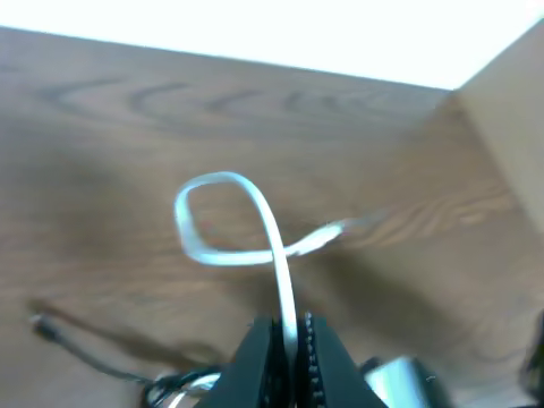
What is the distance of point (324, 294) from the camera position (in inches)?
18.00

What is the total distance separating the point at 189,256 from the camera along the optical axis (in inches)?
15.88

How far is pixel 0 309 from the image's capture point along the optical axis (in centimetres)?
31.0

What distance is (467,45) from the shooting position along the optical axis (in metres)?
0.769

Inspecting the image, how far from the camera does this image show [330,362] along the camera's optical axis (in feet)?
0.220

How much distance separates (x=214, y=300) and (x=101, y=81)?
0.984ft

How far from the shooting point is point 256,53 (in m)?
0.600

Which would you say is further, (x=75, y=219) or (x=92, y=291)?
(x=75, y=219)

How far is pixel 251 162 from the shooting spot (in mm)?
505

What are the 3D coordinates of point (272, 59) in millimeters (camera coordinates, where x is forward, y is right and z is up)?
(622, 2, 244)

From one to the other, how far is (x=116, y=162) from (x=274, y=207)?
0.644ft

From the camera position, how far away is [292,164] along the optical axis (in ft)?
1.764

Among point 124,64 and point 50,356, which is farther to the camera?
point 124,64

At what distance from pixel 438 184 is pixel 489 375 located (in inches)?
13.31

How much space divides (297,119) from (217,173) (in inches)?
7.56

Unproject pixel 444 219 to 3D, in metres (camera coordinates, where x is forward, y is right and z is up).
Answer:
(0.646, 0.312, -0.028)

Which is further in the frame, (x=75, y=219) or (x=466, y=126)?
(x=466, y=126)

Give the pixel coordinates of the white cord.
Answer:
(224,215)

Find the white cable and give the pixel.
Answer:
(283, 288)
